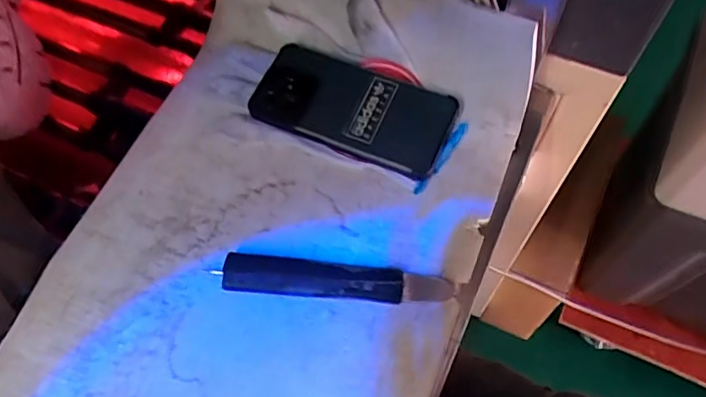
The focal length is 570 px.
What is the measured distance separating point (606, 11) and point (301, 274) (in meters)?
0.31

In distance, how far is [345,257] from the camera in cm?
43.0

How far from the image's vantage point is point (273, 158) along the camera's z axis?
46.8cm

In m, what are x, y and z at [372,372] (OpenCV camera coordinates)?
(0.013, 0.119, 0.392)

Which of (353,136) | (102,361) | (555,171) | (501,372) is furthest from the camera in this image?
(555,171)

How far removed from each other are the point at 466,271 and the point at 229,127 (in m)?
0.23

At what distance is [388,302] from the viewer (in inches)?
16.22

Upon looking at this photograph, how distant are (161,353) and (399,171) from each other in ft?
0.72

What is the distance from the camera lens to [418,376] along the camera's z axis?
392mm

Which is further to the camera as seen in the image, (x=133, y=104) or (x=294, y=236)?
(x=133, y=104)

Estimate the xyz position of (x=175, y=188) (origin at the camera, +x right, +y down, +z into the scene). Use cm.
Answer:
(-14.1, -0.8, 45.4)

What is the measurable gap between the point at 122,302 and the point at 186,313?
1.85 inches

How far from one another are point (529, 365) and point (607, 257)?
0.984 ft

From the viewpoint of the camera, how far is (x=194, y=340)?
1.332 ft

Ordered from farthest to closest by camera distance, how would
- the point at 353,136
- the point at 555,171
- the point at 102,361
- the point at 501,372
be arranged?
the point at 555,171 > the point at 501,372 > the point at 353,136 > the point at 102,361

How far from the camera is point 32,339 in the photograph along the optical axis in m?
0.40

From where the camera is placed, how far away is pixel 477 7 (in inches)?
16.51

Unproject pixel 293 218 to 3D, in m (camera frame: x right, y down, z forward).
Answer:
(-0.047, 0.016, 0.448)

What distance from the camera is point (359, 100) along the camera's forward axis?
477mm

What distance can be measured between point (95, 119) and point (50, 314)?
8.30 inches

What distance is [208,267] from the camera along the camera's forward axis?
428mm

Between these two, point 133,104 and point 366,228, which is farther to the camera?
point 133,104

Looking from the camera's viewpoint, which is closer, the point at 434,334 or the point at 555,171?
the point at 434,334
